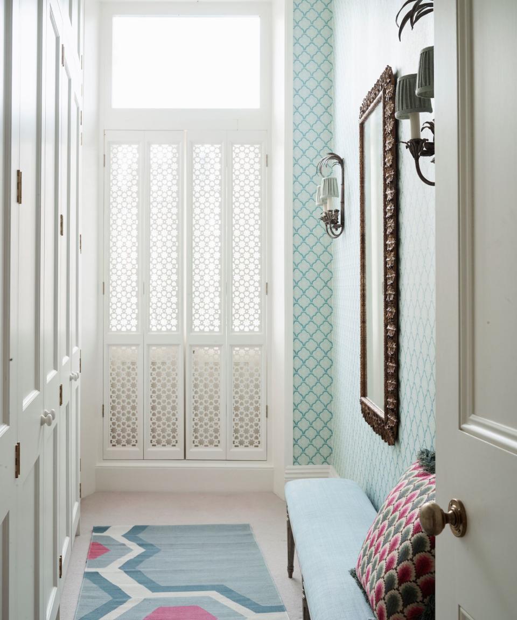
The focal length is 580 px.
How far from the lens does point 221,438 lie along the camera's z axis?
3.87 metres

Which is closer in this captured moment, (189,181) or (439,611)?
(439,611)

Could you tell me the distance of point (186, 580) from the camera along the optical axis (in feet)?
8.53

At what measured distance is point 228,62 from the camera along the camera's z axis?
394 centimetres

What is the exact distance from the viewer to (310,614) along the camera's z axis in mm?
1708

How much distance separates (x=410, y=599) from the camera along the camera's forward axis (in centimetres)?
136

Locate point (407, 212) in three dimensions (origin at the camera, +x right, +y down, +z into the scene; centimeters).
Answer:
(50, -33, 195)

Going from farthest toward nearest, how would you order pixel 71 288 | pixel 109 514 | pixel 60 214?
pixel 109 514, pixel 71 288, pixel 60 214

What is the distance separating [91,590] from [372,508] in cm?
126

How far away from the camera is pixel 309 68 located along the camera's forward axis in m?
3.50

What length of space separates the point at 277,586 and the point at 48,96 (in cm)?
215

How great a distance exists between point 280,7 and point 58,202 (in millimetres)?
2266

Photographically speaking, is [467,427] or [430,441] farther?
[430,441]

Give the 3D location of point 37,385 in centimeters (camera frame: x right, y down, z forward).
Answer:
(-63, 22, 167)

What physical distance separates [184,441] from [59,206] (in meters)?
2.15

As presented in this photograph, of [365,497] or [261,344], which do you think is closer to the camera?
[365,497]

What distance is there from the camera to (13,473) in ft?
4.32

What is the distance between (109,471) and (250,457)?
93 centimetres

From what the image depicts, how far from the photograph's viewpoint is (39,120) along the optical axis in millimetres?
1611

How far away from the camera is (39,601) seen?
1.69m

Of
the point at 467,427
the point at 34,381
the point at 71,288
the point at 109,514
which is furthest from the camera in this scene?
the point at 109,514

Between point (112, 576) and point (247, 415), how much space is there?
1459 mm

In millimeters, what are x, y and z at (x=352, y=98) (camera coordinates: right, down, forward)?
(471, -1063, 2920)
